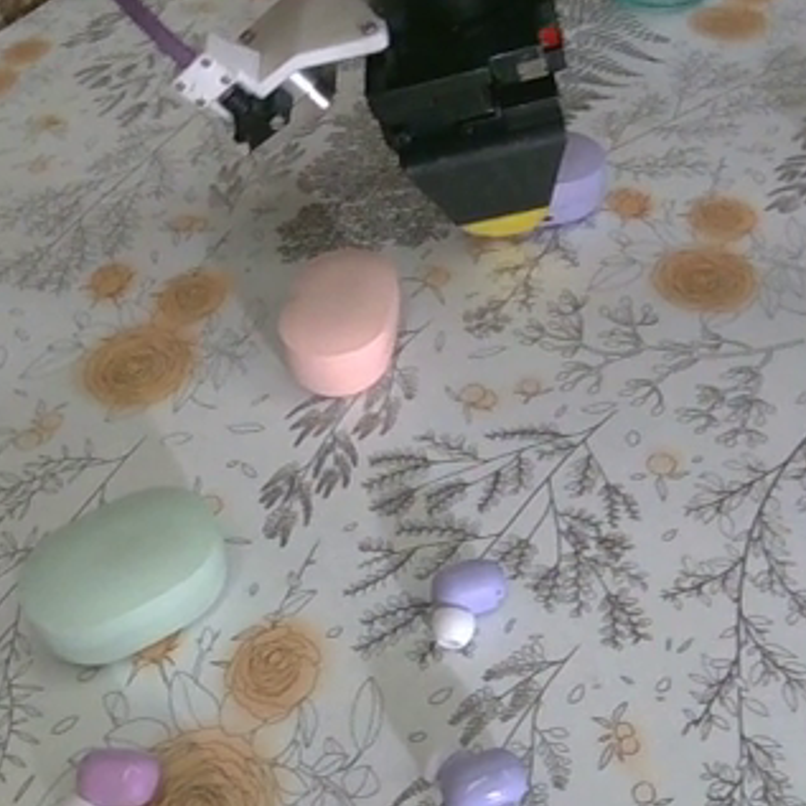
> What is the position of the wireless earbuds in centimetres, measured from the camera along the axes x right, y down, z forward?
(2.0, 6.3, 28.1)
